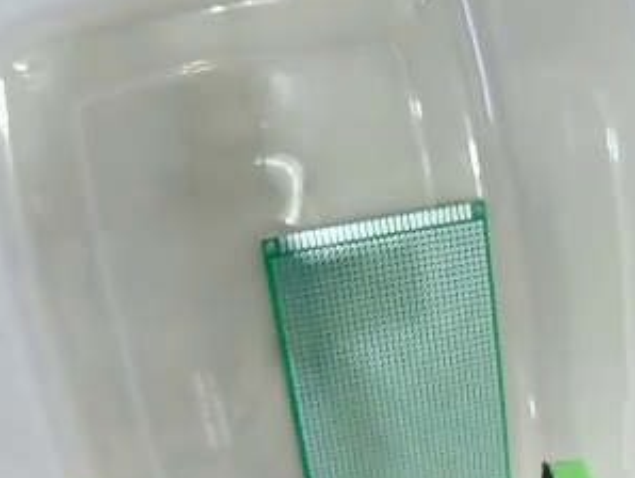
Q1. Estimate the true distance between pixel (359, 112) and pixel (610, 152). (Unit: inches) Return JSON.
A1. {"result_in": 3.5}

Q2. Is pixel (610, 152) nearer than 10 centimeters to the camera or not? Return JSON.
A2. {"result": false}

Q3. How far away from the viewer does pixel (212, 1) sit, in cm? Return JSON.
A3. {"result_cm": 25.0}

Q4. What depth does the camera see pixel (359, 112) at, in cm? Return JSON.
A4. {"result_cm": 26.4}

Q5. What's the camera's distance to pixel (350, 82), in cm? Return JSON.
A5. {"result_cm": 26.2}

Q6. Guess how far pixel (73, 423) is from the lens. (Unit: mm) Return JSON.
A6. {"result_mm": 267}

